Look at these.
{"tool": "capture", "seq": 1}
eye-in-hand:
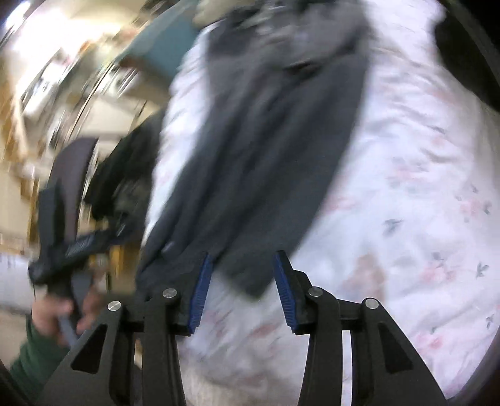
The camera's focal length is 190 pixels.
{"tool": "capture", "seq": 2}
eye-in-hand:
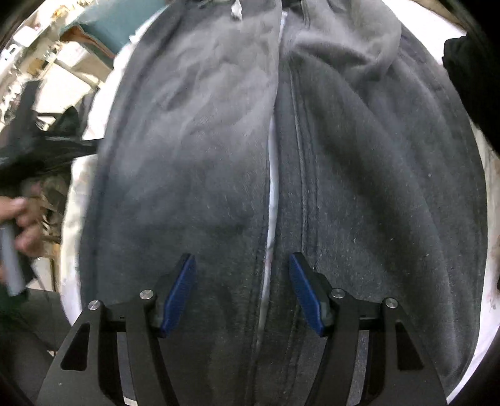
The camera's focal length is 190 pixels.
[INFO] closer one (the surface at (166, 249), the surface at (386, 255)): the surface at (386, 255)
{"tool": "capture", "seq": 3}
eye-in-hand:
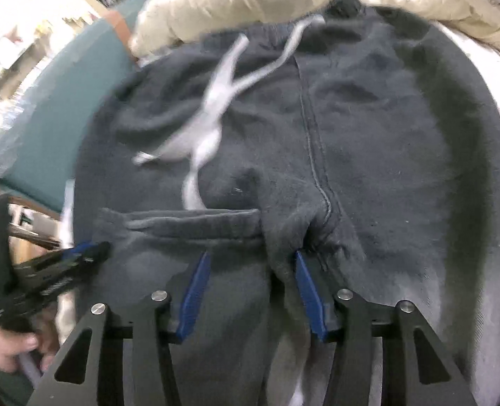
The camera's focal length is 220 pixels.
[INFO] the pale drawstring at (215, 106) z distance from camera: 7.3 inches
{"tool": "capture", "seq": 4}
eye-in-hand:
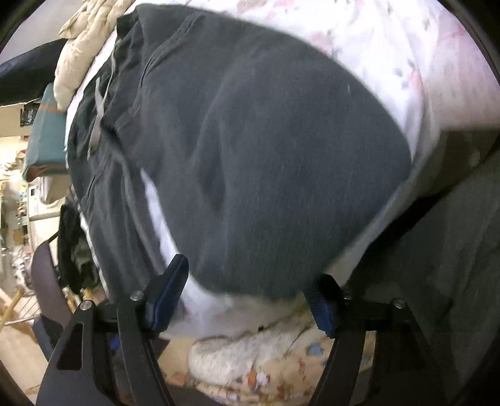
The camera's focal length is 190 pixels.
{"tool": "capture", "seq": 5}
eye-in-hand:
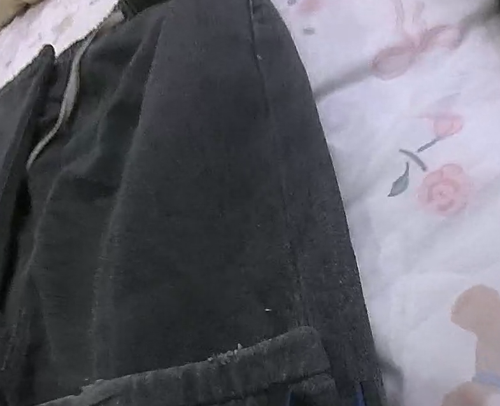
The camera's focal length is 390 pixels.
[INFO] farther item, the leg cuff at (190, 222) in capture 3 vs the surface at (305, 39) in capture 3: the surface at (305, 39) in capture 3
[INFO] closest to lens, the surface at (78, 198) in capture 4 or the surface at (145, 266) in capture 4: the surface at (145, 266) in capture 4
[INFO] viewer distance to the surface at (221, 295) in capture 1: 7.6 inches
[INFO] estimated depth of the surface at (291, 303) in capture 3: 4.4 inches
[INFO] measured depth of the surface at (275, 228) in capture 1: 7.2 inches
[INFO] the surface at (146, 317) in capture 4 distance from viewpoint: 2.6 inches
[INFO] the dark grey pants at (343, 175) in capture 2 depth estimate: 5.1 inches
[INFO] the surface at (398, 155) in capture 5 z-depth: 5.8 inches
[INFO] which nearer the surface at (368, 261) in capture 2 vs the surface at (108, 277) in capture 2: the surface at (368, 261) in capture 2
